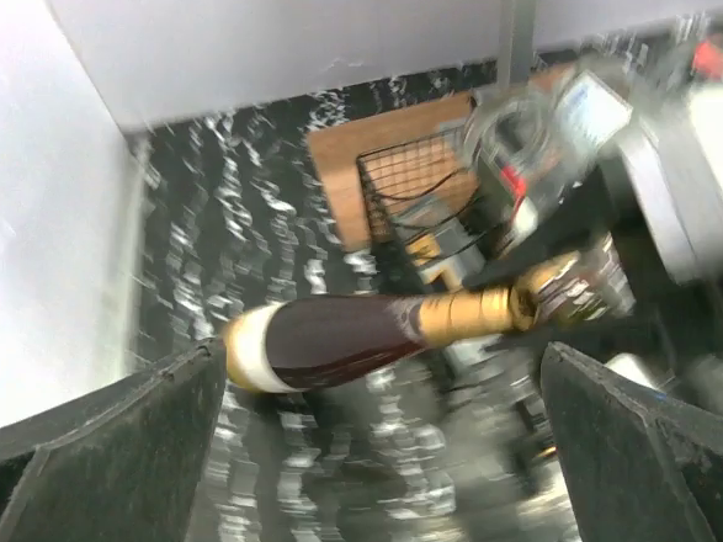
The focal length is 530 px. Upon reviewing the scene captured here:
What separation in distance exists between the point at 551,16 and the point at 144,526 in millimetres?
878

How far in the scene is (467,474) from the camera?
1.483ft

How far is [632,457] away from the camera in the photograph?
3.56 inches

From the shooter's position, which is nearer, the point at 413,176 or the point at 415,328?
the point at 415,328

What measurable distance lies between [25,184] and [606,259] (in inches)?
21.61

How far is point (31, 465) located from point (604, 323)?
0.653ft

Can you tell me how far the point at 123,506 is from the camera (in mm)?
93

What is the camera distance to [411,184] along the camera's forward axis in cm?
65.4

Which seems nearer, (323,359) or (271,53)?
(323,359)

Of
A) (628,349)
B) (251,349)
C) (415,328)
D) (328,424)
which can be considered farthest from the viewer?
(328,424)

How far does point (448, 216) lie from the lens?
1.740 feet

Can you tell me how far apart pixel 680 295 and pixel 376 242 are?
0.402m

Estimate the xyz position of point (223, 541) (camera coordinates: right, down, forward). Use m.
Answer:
(-0.108, 0.213, 0.419)

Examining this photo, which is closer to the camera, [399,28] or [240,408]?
[240,408]

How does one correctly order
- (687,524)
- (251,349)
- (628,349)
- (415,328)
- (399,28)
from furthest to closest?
(399,28) > (251,349) > (415,328) > (628,349) > (687,524)

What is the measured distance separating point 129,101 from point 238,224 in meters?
0.297

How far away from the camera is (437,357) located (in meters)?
0.497

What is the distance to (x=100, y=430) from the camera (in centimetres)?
8.6

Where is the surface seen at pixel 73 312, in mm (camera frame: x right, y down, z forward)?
(-289, 42, 549)

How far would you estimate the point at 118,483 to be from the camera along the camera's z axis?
0.092 meters

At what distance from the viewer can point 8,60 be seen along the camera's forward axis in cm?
52.9

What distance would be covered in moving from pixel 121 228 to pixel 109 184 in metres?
0.079

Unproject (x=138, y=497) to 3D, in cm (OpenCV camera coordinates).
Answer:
(-4.1, 4.2, 9.9)
